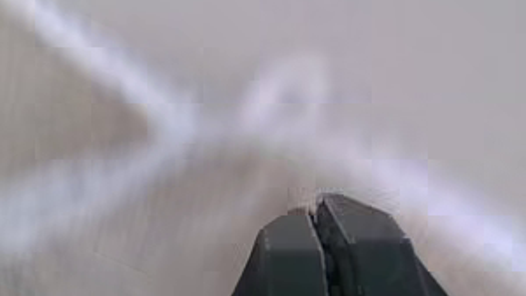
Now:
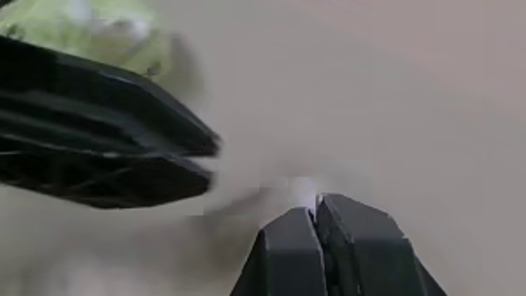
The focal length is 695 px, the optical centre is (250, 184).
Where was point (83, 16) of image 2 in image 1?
out of view
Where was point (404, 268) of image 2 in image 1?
on the gripper
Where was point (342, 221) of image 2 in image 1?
on the gripper
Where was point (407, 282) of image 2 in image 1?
on the gripper
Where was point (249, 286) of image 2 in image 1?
on the gripper
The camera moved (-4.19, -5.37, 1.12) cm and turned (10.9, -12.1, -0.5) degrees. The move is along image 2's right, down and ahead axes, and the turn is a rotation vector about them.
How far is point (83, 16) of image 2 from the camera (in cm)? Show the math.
Same point in image 1: out of view, so can't triangulate
Depth ~ 39.2 cm
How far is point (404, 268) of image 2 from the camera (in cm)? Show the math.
Same point in image 1: it moves with the camera, so can't triangulate
Depth ~ 7.3 cm
